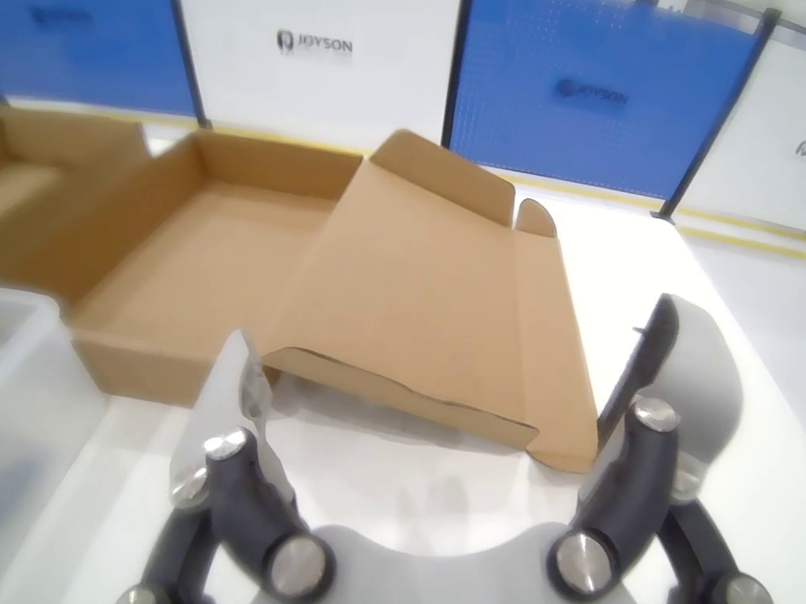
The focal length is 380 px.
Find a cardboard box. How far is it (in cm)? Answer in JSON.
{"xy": [388, 278], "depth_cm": 33.1}
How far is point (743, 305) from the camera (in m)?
1.945
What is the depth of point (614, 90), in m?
1.997
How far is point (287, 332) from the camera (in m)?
0.252
